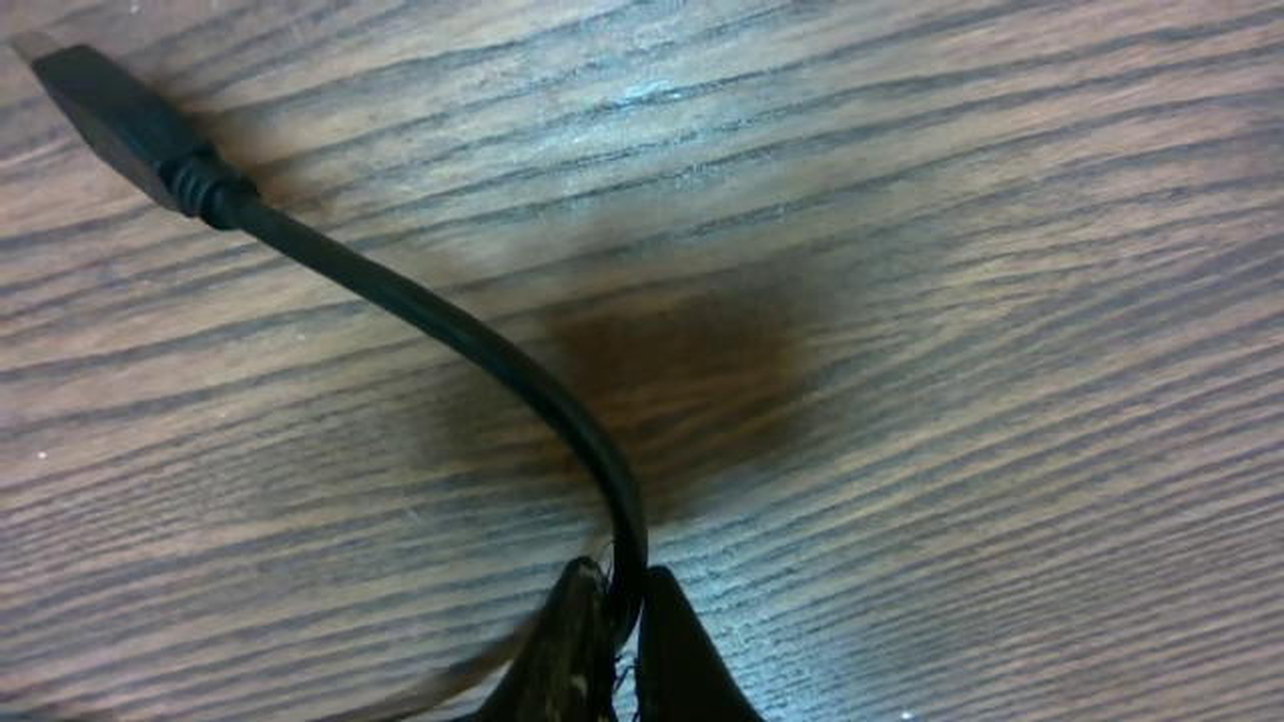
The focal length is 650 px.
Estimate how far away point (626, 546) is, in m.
0.10
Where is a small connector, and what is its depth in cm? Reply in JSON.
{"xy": [131, 127], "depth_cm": 9.7}
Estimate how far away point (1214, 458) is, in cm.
11.4
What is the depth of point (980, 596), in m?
0.12
